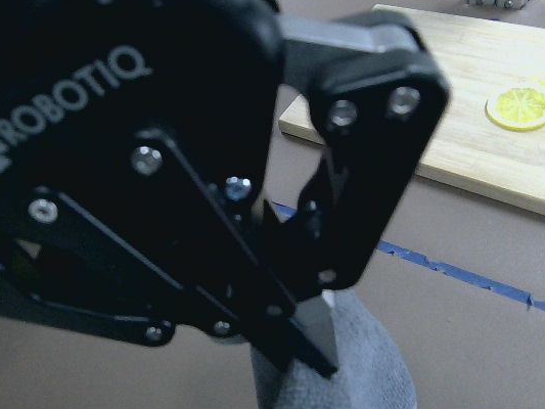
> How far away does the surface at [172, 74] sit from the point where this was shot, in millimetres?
~94 millimetres
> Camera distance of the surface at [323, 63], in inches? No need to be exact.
~4 inches
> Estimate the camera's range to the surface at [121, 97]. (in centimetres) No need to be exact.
~9 centimetres
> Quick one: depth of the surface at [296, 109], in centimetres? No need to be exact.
~51 centimetres
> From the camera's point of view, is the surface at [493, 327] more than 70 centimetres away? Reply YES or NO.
NO
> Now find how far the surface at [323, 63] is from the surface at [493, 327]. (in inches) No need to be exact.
~12 inches
